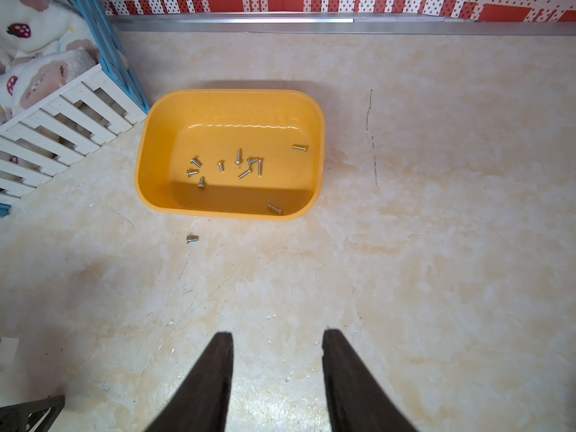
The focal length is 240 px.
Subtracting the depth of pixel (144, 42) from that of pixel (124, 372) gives -104 mm.
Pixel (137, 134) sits 392 mm from the camera.
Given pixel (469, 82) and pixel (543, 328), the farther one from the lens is pixel (469, 82).
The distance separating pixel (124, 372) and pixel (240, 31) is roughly 546 mm.
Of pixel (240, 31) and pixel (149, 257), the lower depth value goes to pixel (149, 257).
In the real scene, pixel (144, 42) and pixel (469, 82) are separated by 553 mm, point to point.
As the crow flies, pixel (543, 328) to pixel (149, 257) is 524 mm.
